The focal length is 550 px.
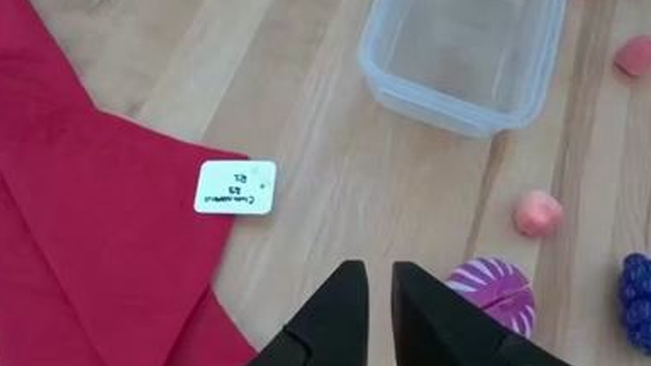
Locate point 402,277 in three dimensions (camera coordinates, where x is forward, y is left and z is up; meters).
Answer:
(0.098, -0.014, -0.017)

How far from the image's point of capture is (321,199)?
35.5 centimetres

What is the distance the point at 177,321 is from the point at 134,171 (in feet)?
0.335

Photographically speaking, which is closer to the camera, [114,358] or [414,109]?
[114,358]

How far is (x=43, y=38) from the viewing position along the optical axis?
1.207ft

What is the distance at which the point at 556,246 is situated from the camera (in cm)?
35.8

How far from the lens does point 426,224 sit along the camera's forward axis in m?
0.356

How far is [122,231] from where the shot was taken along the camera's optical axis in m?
0.326

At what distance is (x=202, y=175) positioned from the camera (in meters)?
0.345

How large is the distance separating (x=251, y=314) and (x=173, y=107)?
149 mm

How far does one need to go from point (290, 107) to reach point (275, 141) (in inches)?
1.12

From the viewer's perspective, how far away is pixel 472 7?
16.91 inches

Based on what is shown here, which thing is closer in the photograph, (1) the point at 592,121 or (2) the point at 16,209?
(2) the point at 16,209

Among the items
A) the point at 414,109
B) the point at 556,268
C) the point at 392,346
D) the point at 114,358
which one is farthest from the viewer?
the point at 414,109

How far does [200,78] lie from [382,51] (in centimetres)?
13.1

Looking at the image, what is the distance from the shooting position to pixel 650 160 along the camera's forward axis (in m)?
0.393

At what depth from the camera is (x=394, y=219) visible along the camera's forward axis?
354 mm

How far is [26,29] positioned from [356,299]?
0.366 meters

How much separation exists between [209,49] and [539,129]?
0.243m

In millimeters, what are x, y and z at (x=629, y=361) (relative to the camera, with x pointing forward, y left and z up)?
(332, -188, -111)

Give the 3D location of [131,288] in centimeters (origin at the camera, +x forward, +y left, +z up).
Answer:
(31.0, 11.0, -6.0)

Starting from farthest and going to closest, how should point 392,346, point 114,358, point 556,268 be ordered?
point 556,268
point 392,346
point 114,358
